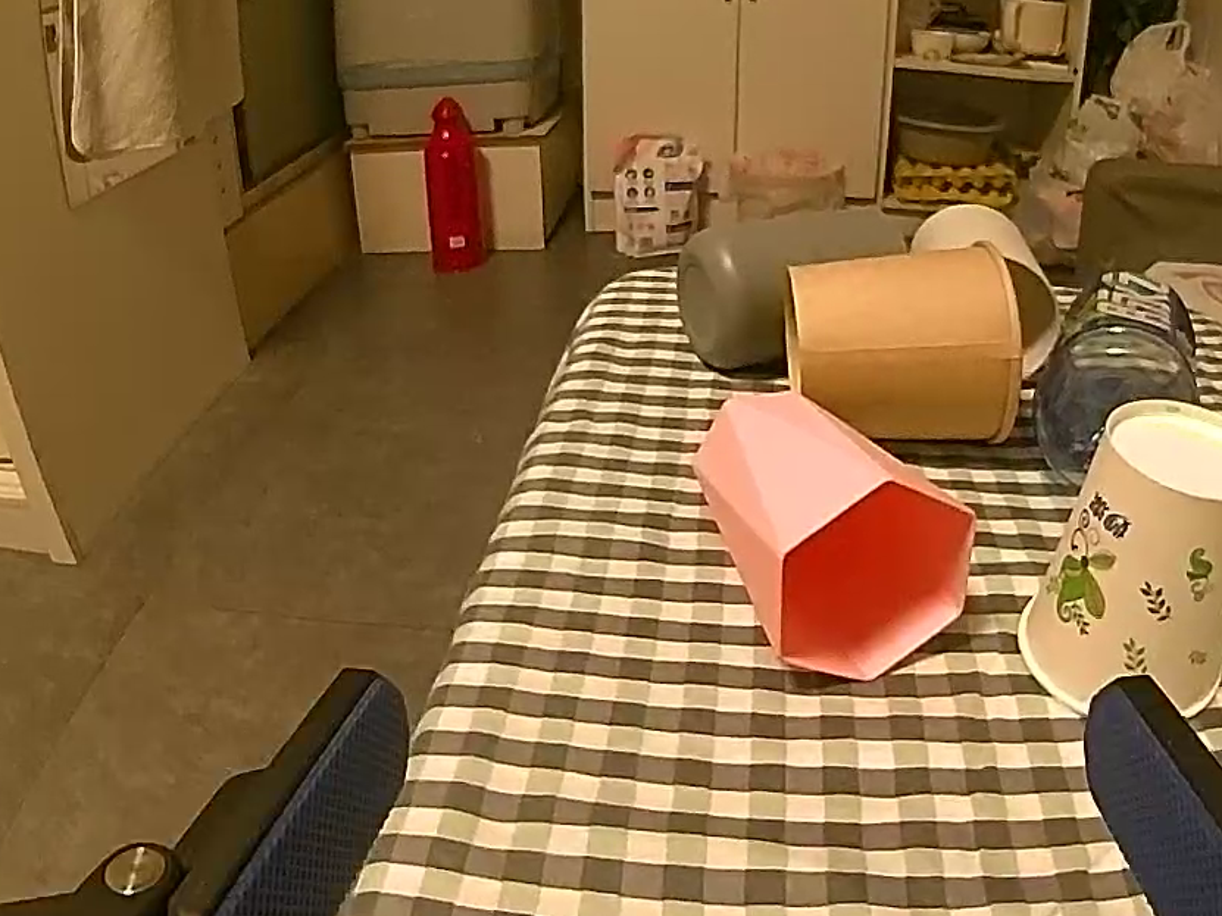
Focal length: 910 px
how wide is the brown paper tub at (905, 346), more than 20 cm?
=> No
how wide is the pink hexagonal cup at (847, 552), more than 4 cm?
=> Yes
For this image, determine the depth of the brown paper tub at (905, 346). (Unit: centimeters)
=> Around 34.5 cm
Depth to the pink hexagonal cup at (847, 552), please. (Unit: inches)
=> Around 9.7 in
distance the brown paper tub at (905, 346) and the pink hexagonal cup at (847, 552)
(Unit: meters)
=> Around 0.122 m
